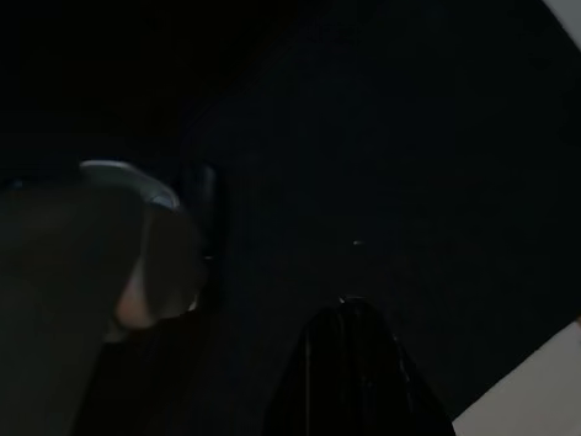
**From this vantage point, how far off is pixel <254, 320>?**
Approximately 63.4cm.

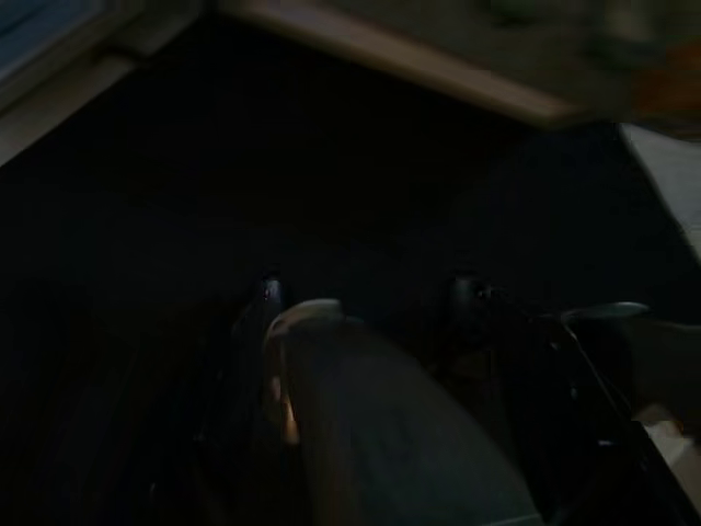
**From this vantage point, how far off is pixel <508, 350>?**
Approximately 9.8cm.

